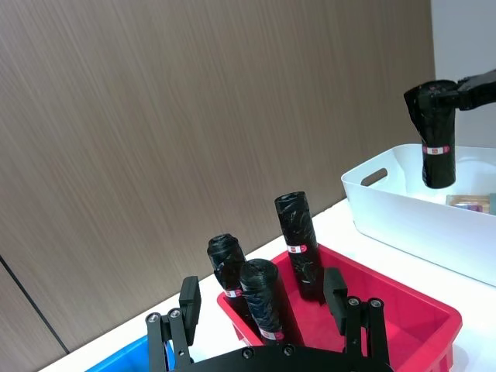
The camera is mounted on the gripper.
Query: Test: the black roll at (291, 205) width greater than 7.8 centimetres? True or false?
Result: false
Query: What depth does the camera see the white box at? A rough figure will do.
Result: 47 centimetres
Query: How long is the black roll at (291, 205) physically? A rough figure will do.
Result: 16 centimetres
